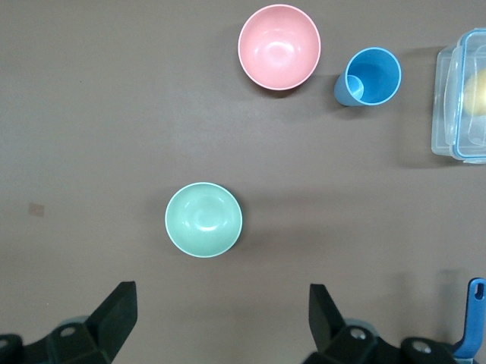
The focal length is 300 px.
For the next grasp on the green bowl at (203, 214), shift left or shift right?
Left!

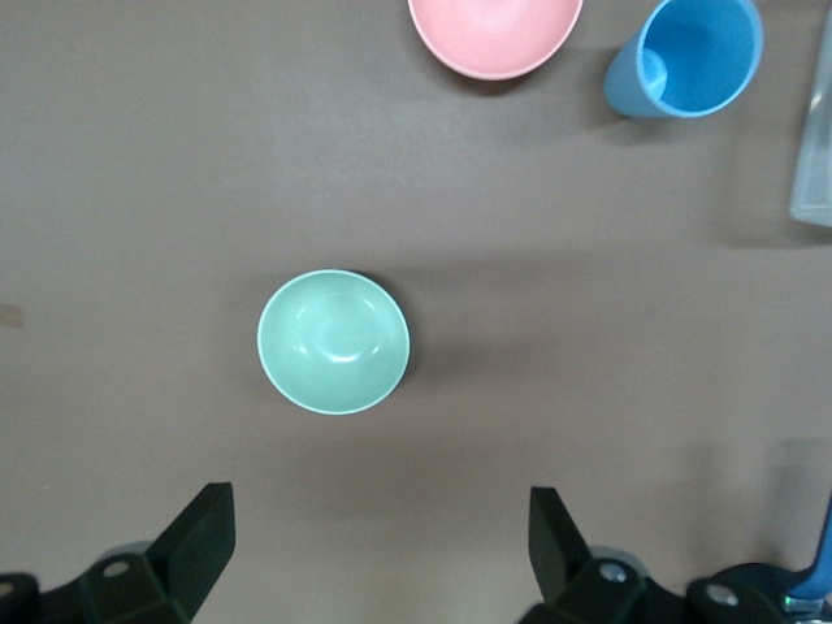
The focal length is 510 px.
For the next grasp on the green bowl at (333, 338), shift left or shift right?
Left!

